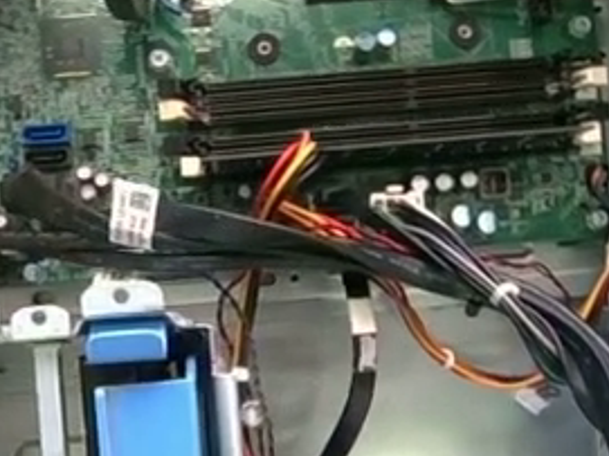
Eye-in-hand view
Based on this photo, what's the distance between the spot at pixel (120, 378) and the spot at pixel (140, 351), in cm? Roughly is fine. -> 1 centimeter
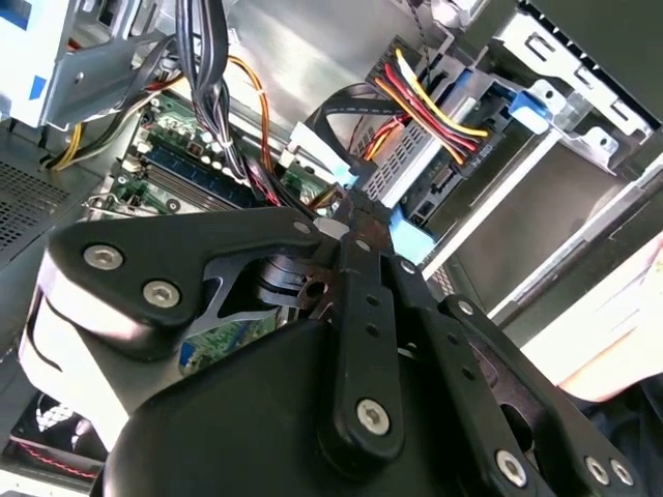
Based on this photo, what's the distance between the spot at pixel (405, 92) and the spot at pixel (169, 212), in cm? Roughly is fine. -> 24 centimeters
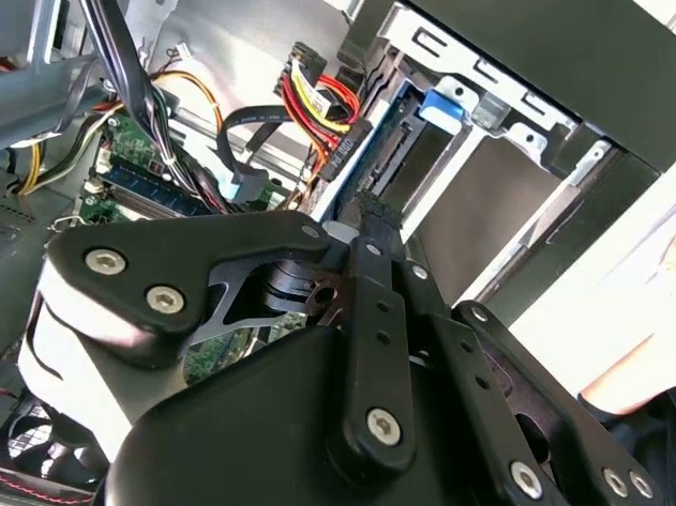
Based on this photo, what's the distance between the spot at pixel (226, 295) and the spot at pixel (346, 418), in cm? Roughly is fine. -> 5 centimeters
